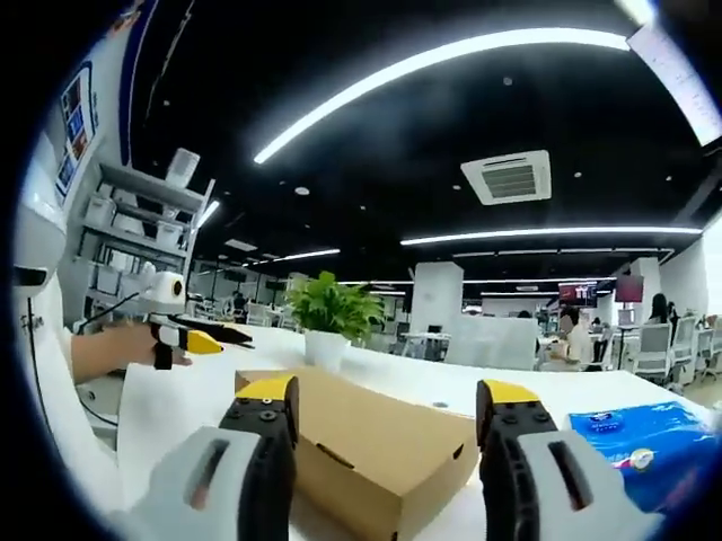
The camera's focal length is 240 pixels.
What's the range from the camera to the spot at pixel (x=319, y=255) in m? Roughly is fine. Digits only. 5.3
What's the range from the camera to the spot at pixel (x=293, y=223) in m? Roughly is fine. Digits only. 4.2
What's the range from the camera to the spot at pixel (x=229, y=200) in m? Roughly is fine. Digits only. 3.3
What's the range from the camera to the spot at pixel (x=528, y=374) in m? Roughly is fine. Digits only. 0.8
